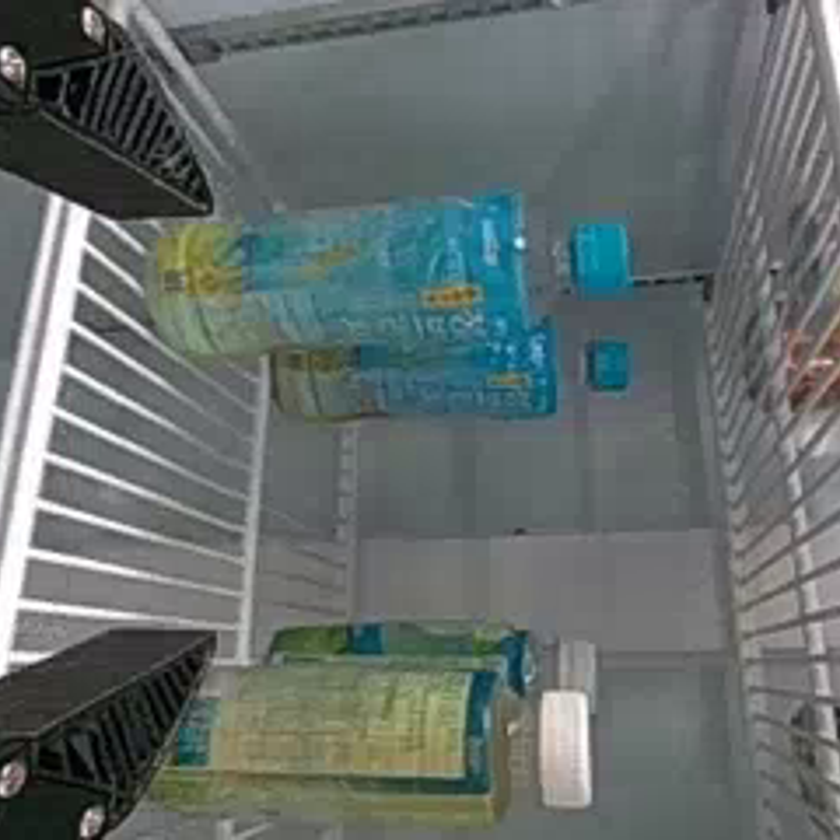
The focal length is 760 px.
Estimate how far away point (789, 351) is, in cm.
35.9
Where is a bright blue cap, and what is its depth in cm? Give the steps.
Pixel: (600, 239)
Endpoints: (602, 225), (602, 295)
Size in pixels = 295 - 225 = 70 px
Real size: about 2.9 cm
Depth = focal length * real size / size in pixels = 760 * 2.9 / 70 = 31.5 cm
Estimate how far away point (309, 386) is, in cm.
43.6
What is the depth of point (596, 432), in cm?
59.1
